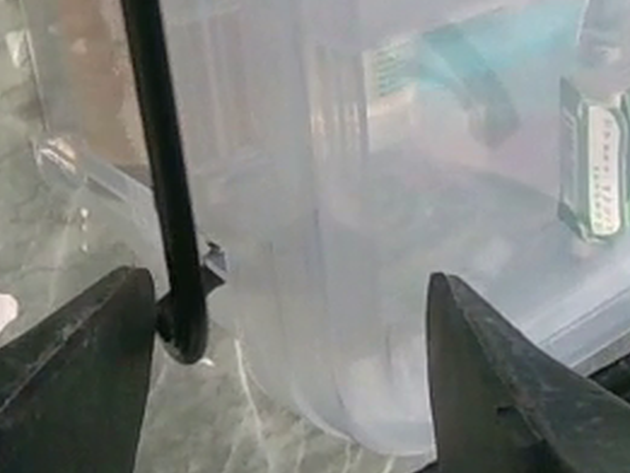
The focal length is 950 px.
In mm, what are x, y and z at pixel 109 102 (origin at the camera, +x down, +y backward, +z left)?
(-36, -252, 55)

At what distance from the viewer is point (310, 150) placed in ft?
0.436

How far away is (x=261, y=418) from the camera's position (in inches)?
12.97

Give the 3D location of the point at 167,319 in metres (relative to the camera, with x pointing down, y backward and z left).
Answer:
(0.012, -0.140, 0.022)

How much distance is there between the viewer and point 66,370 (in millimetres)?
100

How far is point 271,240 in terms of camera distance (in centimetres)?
13.8

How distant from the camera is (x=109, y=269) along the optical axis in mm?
271

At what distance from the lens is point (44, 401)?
0.304ft

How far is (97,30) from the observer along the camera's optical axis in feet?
0.799

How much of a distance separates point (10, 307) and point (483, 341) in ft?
0.584

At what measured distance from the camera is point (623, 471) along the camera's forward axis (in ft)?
0.246

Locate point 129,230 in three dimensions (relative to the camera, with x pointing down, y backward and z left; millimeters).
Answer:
(-2, -265, 52)

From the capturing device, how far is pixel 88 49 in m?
0.244
